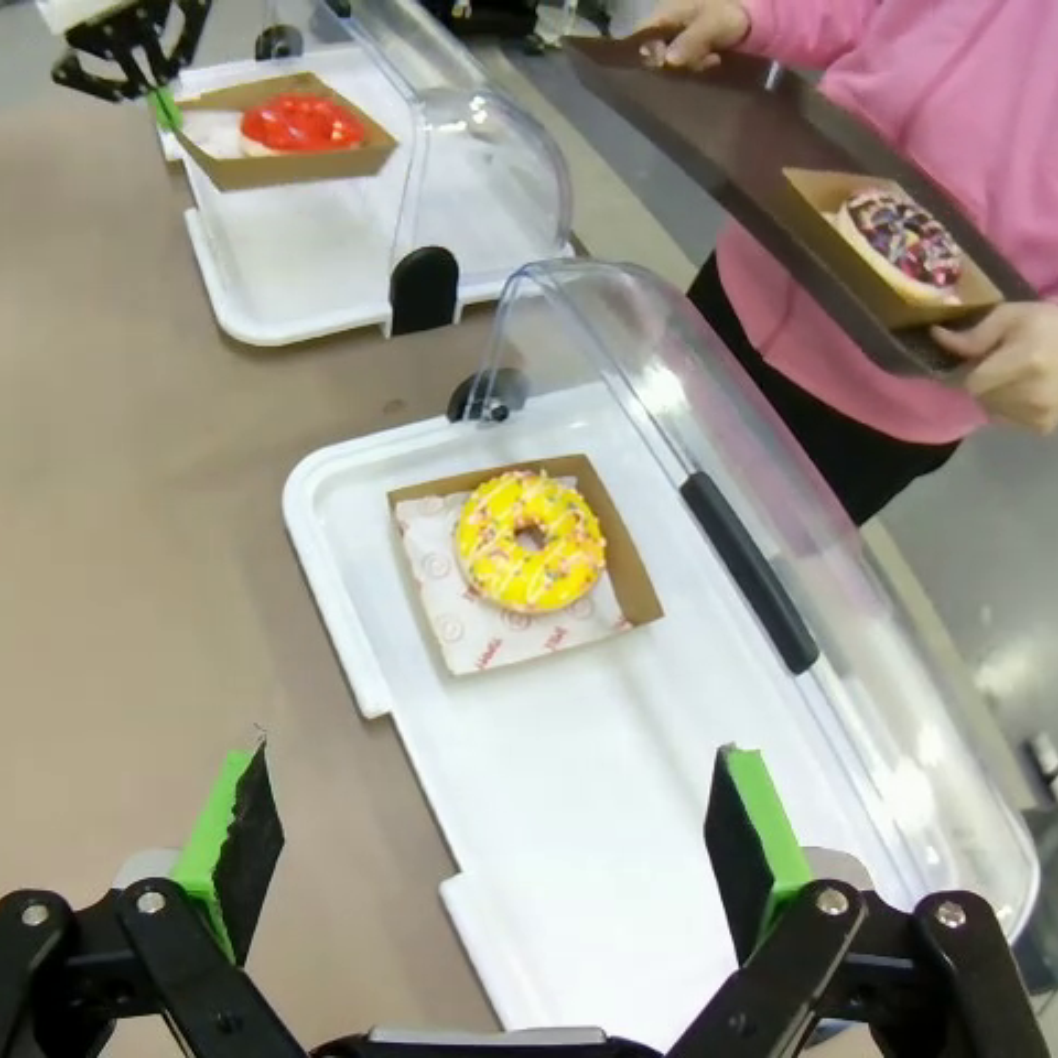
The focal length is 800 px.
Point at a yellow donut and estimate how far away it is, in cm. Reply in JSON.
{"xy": [545, 578], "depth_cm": 48.2}
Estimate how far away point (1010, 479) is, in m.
2.004
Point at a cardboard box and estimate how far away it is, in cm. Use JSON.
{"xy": [236, 175], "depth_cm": 48.6}
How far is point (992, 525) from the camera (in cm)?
190.0
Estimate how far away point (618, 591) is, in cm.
50.6
